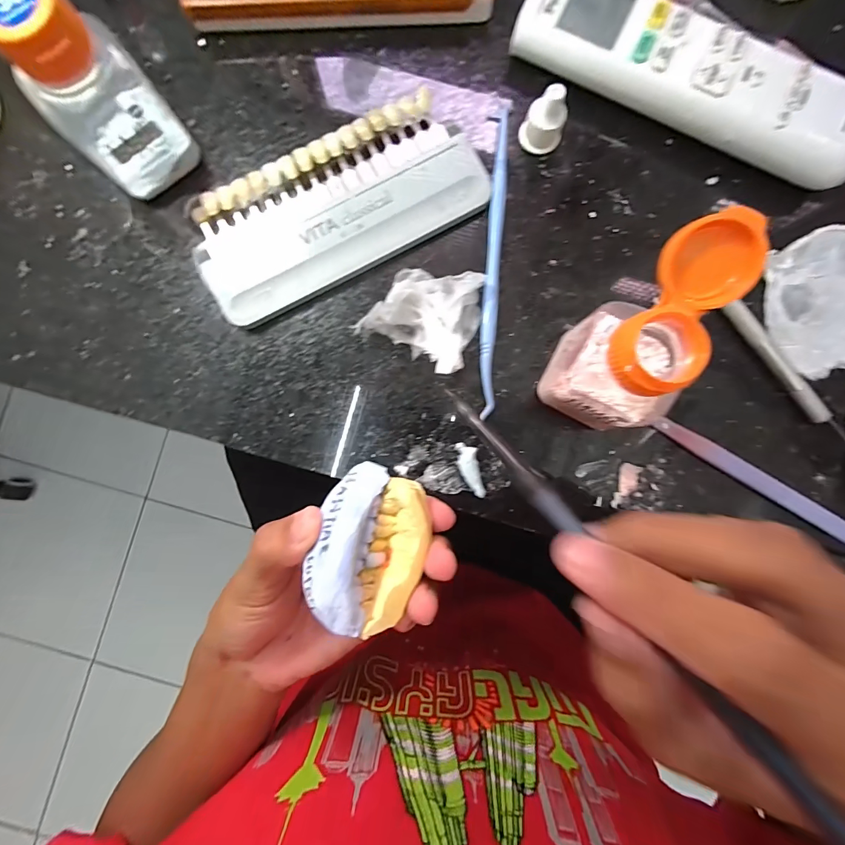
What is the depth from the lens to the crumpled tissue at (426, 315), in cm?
18.9
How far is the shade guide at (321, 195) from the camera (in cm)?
19.4
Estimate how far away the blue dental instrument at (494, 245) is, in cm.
19.4
